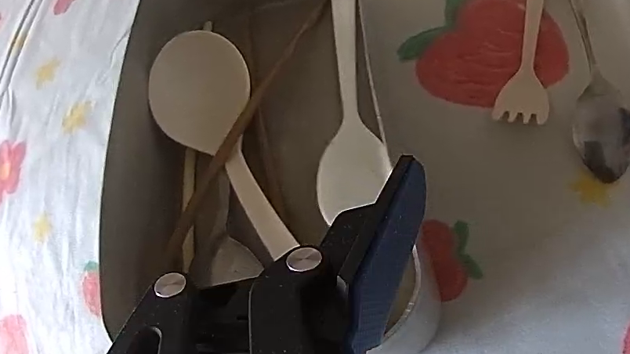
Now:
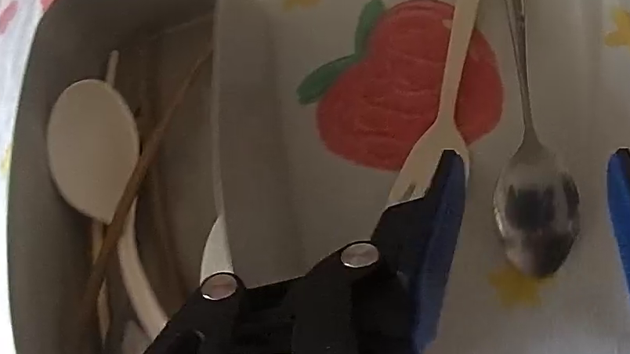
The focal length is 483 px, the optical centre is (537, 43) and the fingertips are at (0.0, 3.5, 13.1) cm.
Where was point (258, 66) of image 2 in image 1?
[370, 30]
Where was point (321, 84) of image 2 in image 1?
[418, 47]
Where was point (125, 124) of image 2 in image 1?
[238, 69]
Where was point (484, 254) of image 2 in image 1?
[563, 165]
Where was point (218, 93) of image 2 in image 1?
[352, 40]
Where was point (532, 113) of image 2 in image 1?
[593, 67]
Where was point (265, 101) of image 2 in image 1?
[374, 57]
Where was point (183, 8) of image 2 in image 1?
out of view
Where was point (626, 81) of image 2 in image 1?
out of view
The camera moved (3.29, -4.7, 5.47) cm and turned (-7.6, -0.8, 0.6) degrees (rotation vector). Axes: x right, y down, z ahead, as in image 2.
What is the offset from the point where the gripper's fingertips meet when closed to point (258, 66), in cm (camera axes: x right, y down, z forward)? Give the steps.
In image 1: (370, 30)
Lens distortion: too large to triangulate
Estimated depth ≈ 16.9 cm
Right of the camera ≈ -11.1 cm
Down from the camera ≈ 0.9 cm
From the fingertips = (right, down, depth) − fingertips = (-11.1, 0.9, 16.9) − (0.0, 3.5, 13.1) = (-11.1, -2.6, 3.8) cm
Between the fingers? no
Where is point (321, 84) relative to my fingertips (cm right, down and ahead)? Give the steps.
In image 1: (418, 47)
Lens distortion: too large to triangulate
Estimated depth ≈ 18.7 cm
Right of the camera ≈ -9.0 cm
Down from the camera ≈ 1.7 cm
From the fingertips = (right, down, depth) − fingertips = (-9.0, 1.7, 18.7) − (0.0, 3.5, 13.1) = (-9.0, -1.8, 5.6) cm
Between the fingers? no
